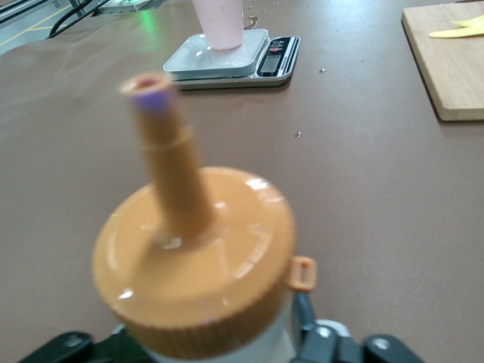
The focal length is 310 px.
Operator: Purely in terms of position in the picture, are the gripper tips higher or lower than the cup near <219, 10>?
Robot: lower
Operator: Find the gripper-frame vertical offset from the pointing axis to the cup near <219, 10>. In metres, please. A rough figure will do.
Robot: up by 0.28 metres
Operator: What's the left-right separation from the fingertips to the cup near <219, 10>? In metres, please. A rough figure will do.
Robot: left by 0.04 metres
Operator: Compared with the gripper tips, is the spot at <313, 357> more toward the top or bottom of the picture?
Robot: bottom
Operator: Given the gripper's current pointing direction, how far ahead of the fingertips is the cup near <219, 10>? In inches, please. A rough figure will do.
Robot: 12 inches
